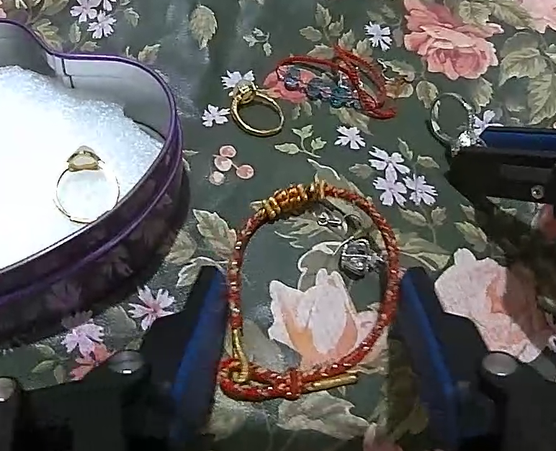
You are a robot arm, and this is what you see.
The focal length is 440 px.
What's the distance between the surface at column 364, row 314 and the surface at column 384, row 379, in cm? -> In the real scene, the surface at column 364, row 314 and the surface at column 384, row 379 are separated by 2.1 centimeters, point to point.
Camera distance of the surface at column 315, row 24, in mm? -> From where the picture was taken, the surface at column 315, row 24 is about 185 millimeters away.
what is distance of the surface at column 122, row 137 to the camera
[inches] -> From where the picture was taken, the surface at column 122, row 137 is about 4.7 inches away.
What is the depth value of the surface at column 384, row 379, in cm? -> Seen from the camera, the surface at column 384, row 379 lies at a depth of 12.2 centimeters.
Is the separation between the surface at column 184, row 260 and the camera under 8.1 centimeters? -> No.
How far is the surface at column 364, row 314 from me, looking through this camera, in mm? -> In camera coordinates, the surface at column 364, row 314 has a depth of 131 millimeters.
